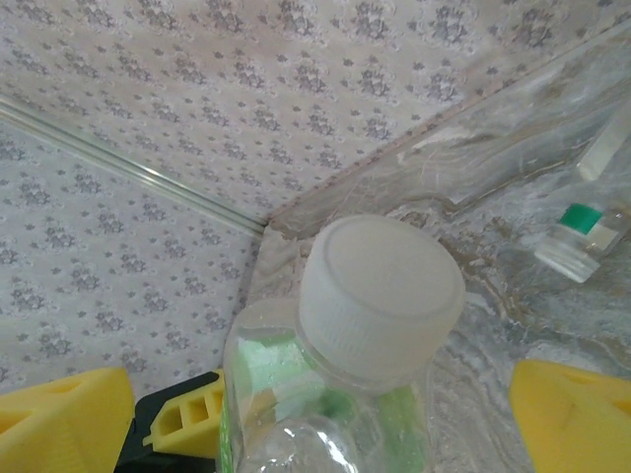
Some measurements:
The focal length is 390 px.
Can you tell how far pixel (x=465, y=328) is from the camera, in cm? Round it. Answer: About 37 centimetres from the camera.
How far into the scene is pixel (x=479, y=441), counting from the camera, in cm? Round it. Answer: About 32 centimetres.
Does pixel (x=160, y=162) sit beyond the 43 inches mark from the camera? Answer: No
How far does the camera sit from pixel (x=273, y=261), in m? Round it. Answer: Estimated at 0.77 metres.
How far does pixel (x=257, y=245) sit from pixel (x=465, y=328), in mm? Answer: roughly 630 millimetres
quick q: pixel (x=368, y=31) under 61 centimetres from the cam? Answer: Yes
